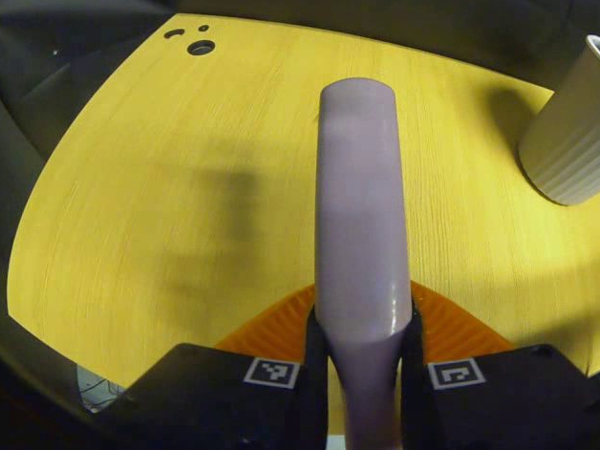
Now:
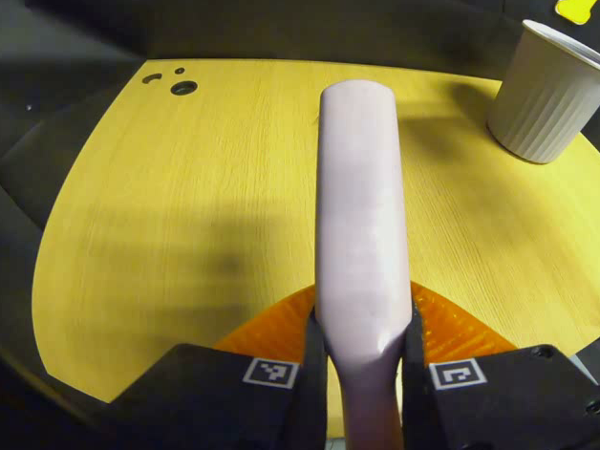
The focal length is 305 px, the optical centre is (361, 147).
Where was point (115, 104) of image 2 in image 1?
[130, 62]
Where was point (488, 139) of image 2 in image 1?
[514, 166]
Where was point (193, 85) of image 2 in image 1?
[211, 45]
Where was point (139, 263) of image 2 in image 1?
[107, 230]
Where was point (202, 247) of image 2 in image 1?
[161, 227]
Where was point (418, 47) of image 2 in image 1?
[464, 38]
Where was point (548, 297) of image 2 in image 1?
hidden
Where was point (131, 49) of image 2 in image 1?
[160, 2]
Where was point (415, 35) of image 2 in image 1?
[461, 25]
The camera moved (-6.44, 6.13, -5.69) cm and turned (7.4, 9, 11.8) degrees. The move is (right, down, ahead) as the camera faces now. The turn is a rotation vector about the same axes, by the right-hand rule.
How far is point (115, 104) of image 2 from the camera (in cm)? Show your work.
In image 1: (130, 62)
Lens distortion: too large to triangulate
Depth by eye ≈ 43.9 cm
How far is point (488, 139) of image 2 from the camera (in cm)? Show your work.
In image 1: (514, 166)
Lens distortion: too large to triangulate
Depth by eye ≈ 55.2 cm
